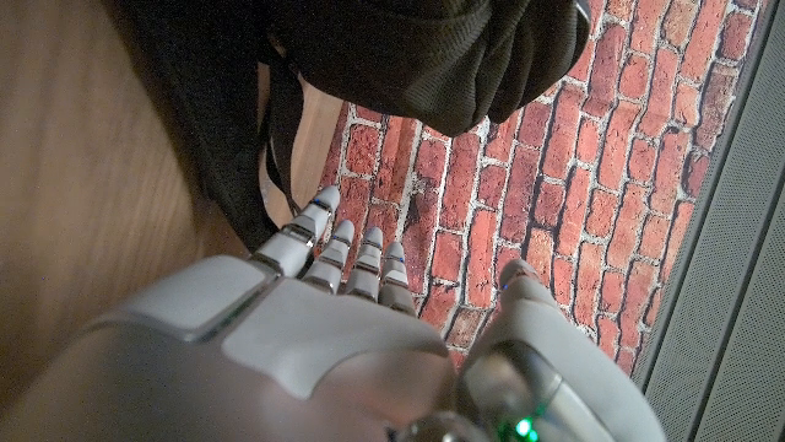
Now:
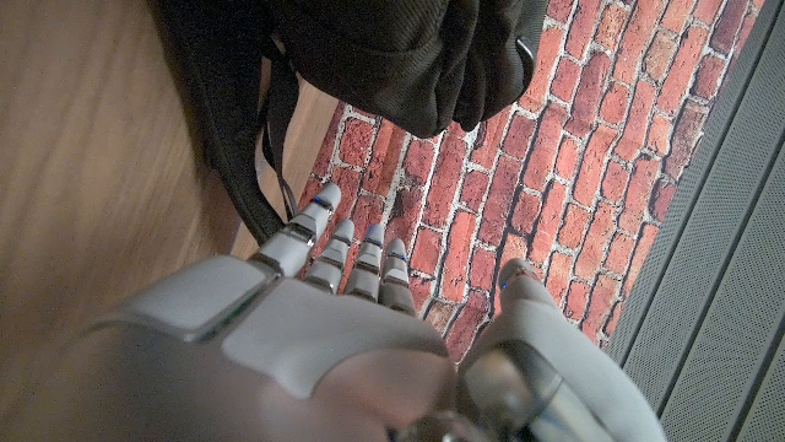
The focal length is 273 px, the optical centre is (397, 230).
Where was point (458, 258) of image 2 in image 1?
[481, 260]
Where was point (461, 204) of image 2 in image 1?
[479, 202]
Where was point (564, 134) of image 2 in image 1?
[583, 115]
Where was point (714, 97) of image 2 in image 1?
[744, 57]
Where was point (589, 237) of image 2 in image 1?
[619, 223]
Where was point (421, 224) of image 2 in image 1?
[439, 228]
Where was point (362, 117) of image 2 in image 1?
[367, 122]
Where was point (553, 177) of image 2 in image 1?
[575, 163]
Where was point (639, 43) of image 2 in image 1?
[656, 9]
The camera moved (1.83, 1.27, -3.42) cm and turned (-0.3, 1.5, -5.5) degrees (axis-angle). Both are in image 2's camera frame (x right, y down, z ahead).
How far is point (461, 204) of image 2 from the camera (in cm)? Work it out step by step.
Match in image 1: (479, 202)
Lens distortion: small
Corrected for the turn = (479, 202) rotated by (0.3, -1.5, 5.5) degrees = (474, 208)
Parallax in x = 474 - 461 = 13 px
Pixels from centre = 474 - 397 = 77 px
Depth = (focal length * move right - pixels from centre * move ahead) / parallax = (273 * 1.83 - 77 * (-3.42)) / 13 = (499.59 - (-263.34)) / 13 = 762.93 / 13 = 58.7 cm
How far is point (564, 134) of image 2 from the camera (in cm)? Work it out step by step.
Match in image 1: (583, 115)
Lens distortion: small, but non-square pixels can throw off triangulation
Depth by eye ~ 62.5 cm
